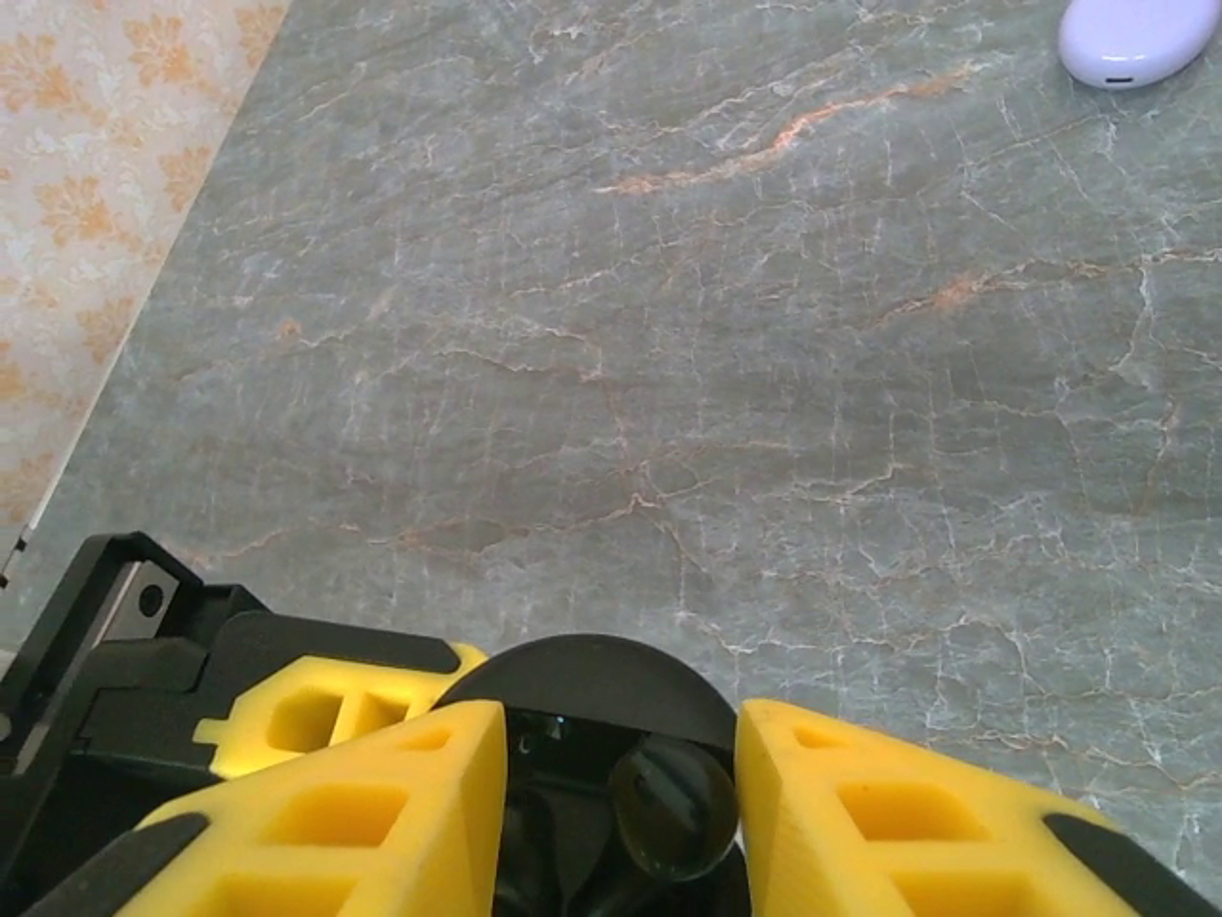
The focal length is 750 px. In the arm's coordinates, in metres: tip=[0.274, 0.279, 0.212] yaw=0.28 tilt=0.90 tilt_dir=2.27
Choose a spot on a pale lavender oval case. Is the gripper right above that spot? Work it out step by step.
Pale lavender oval case: at (1117, 42)
Spot straight below the gripper: (629, 732)
Gap right in the picture ≈ 0.116 m
Gap up in the picture ≈ 0.234 m
Picture right, in the arm's axes = (cos(yaw), sin(yaw)) = (cos(0.28), sin(0.28)) = (0.961, 0.276)
Picture up, in the arm's axes = (-sin(yaw), cos(yaw)) = (-0.276, 0.961)
Move = gap right · picture right + gap up · picture up = 0.116 · (0.961, 0.276) + 0.234 · (-0.276, 0.961) = (0.047, 0.257) m
Target = tip + move = (0.274, 0.279) + (0.047, 0.257) = (0.321, 0.536) m
Distance to move = √(0.047² + 0.257²) = 0.261 m
Lined up (within 0.02 m)? 0.261 ≥ 0.02, so no
